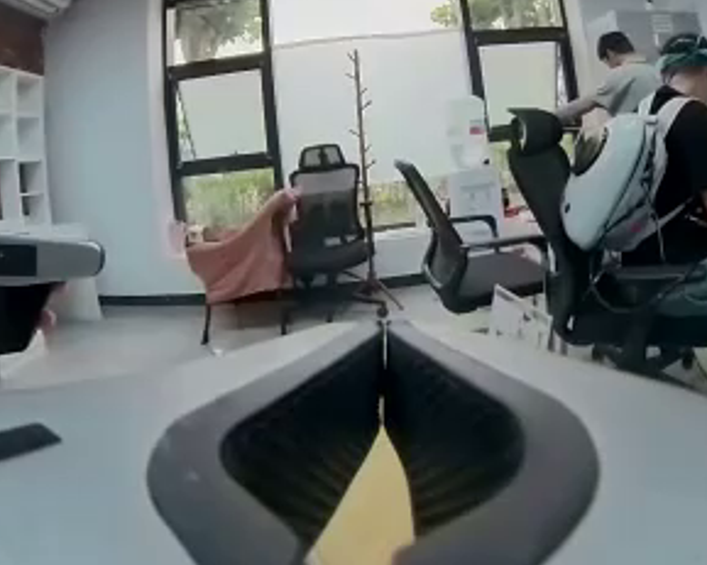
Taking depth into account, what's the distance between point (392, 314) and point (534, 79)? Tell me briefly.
They're about 2.25 m apart.
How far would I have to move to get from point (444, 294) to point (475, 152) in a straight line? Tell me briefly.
I get 1.24 m.
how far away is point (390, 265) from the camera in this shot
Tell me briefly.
2.78 m, roughly.
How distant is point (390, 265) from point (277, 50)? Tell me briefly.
It comes to 1.96 m.
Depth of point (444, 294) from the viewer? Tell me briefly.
Point (444, 294) sits about 1.45 m away.
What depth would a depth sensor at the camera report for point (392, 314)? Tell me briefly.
Point (392, 314) sits about 2.42 m away.
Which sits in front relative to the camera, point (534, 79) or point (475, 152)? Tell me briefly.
Looks like point (475, 152).
